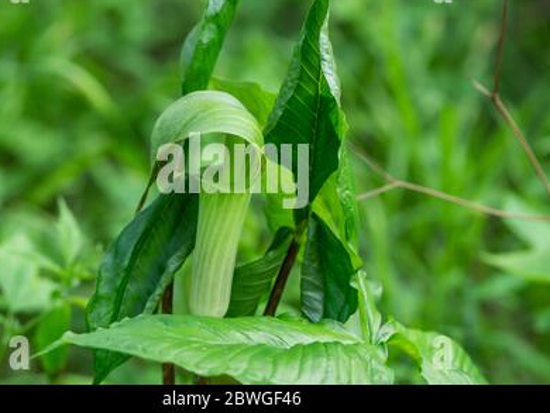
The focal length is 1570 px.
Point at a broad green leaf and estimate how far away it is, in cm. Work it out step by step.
Pixel: (246, 348)
Edge pixels: (65, 334), (384, 362)
Apparent size = √((384 − 65)² + (362 − 334)²) = 320 px
Real size ≈ 12.1 cm
Distance from the camera = focal length × real size / apparent size = 1570 × 12.1 / 320 = 59.4 cm
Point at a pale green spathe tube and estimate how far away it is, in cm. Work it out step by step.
Pixel: (213, 203)
Edge pixels: (210, 90), (219, 316)
Apparent size = √((219 − 210)² + (316 − 90)²) = 226 px
Real size ≈ 9.3 cm
Distance from the camera = focal length × real size / apparent size = 1570 × 9.3 / 226 = 64.6 cm
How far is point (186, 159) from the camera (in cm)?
65.9
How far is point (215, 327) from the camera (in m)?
0.606
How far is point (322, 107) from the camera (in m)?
0.653
